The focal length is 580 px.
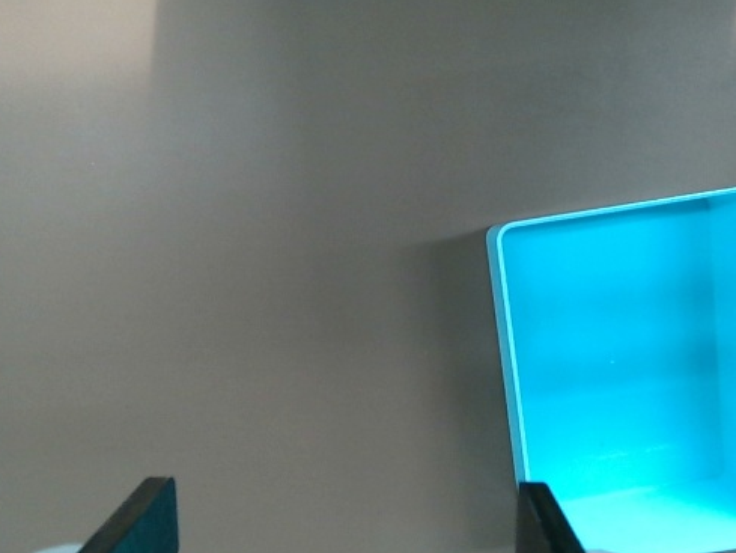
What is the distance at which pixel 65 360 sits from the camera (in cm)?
55.9

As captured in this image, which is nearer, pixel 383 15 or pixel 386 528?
pixel 383 15

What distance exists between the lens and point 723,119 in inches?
20.62

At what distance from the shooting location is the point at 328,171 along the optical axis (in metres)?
0.535

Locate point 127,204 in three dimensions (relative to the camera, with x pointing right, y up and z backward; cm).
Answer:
(-22.0, 6.6, -54.1)

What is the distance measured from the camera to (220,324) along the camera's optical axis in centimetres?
55.3

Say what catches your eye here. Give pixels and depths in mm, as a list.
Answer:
- blue box (644, 372): 557 mm

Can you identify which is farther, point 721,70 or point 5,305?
point 5,305

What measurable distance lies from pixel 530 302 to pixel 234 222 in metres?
0.288

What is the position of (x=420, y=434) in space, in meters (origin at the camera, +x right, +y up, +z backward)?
(0.051, -0.153, -0.561)

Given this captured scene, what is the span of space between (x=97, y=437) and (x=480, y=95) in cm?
48.5

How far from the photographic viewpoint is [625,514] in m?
0.538

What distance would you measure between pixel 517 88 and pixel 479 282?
7.08 inches

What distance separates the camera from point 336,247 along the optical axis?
54.3 centimetres

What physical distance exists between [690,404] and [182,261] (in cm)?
51.0

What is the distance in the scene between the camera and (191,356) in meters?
0.556

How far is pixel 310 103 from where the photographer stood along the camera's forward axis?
528mm
